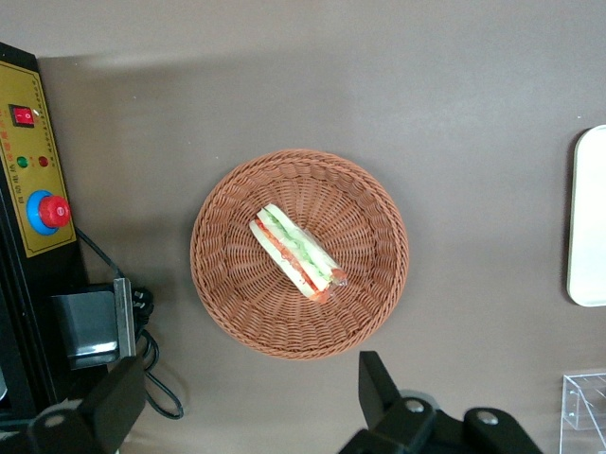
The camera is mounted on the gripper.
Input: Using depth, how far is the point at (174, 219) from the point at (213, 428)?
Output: The distance of the point at (174, 219) from the point at (213, 428) is about 35.8 cm.
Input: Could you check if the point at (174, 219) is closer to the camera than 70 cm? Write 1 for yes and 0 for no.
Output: 1
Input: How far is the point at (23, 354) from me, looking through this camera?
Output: The point at (23, 354) lies at roughly 42.5 cm from the camera.
